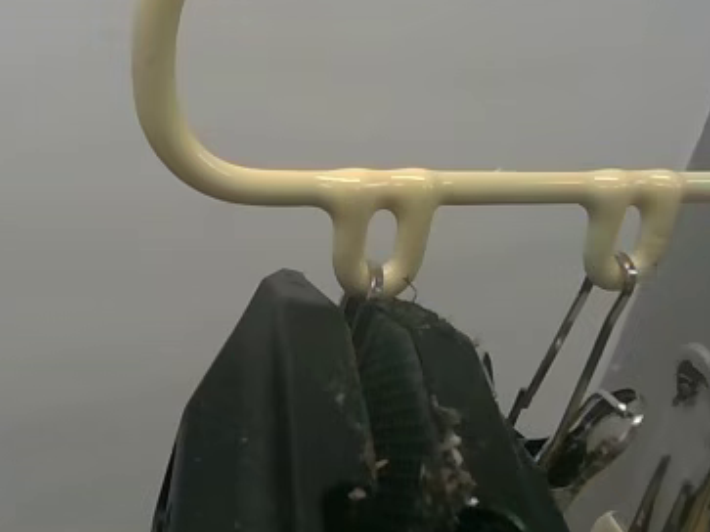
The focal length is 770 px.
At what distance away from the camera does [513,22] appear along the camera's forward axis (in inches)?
23.52

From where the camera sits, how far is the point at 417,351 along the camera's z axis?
0.079 metres

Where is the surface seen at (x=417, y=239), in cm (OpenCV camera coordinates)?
(0.9, -0.4, 11.9)

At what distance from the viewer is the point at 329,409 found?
0.223 ft

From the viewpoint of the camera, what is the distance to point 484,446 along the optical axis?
6.9 cm

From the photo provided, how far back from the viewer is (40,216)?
1.818ft

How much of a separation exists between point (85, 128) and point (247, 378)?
0.509m

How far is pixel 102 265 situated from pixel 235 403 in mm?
546

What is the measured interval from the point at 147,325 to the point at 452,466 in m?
0.577

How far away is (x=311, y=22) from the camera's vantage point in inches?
21.60

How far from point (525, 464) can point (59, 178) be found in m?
0.536

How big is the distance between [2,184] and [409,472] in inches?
21.39

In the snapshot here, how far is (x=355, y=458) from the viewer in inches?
2.56

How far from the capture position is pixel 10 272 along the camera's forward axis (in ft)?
1.861

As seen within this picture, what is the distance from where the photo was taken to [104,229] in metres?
0.571

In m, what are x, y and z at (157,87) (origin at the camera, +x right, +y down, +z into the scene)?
(-0.025, -0.023, 0.096)

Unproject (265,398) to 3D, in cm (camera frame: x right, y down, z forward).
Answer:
(-0.8, 1.2, 6.9)
